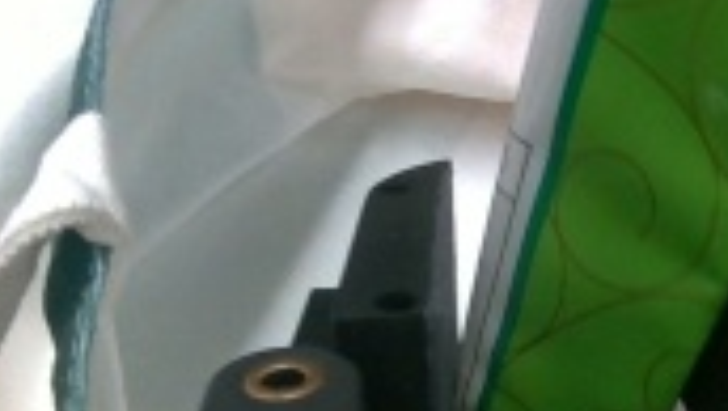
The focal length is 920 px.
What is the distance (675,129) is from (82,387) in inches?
3.22

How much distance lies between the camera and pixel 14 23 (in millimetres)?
348

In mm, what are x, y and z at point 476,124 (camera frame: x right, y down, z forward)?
(41, -29, 331)

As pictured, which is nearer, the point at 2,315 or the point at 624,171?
the point at 624,171

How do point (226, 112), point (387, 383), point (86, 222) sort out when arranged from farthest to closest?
1. point (226, 112)
2. point (86, 222)
3. point (387, 383)

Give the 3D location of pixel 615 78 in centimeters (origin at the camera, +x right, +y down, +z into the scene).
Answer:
(2.3, -1.2, 8.2)

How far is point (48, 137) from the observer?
232 millimetres

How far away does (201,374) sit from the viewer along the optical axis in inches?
10.71

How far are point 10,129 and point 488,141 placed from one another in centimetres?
16.1

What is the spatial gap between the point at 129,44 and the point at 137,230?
0.095m

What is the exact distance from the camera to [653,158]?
83mm

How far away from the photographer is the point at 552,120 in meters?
0.085

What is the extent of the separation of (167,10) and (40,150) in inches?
1.84

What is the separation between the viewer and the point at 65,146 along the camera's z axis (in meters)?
0.139

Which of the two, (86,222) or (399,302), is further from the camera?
(86,222)

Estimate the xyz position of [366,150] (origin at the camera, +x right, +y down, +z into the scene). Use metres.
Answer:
(0.002, -0.019, 0.322)

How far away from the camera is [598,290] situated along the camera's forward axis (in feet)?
0.290

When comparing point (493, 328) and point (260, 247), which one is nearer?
point (493, 328)

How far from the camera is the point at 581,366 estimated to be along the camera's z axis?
0.091 meters

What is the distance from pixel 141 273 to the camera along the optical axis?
28.7 centimetres

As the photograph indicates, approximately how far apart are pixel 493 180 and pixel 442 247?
8.84 inches

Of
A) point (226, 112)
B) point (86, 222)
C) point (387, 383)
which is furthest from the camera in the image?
point (226, 112)
